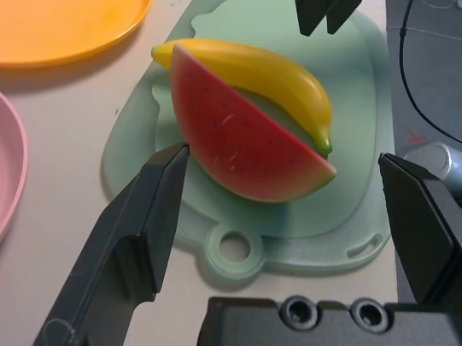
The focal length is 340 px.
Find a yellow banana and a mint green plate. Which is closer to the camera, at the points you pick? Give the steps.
Yellow banana: at (257, 70), depth ~ 25.1 cm
Mint green plate: at (333, 230), depth ~ 21.2 cm
Depths: 21.2 < 25.1
Closer: mint green plate
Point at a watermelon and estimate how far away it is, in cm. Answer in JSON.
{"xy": [249, 154], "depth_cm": 18.1}
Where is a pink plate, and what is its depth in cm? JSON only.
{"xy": [4, 136], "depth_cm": 20.1}
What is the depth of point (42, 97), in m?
0.240
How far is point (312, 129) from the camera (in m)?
0.243
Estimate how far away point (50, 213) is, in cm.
19.2
